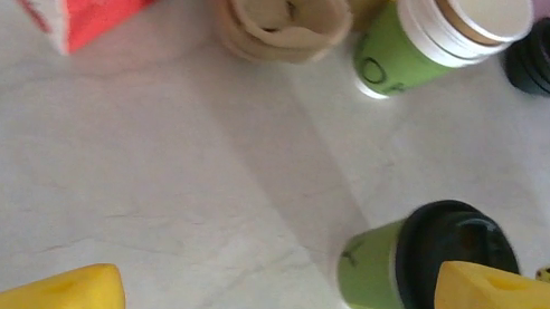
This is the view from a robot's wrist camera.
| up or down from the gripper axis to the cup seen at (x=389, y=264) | down |
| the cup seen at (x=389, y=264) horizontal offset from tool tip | 6.6 centimetres right |
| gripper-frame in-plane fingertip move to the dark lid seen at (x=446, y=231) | 9.4 centimetres right, 8.7 centimetres down |
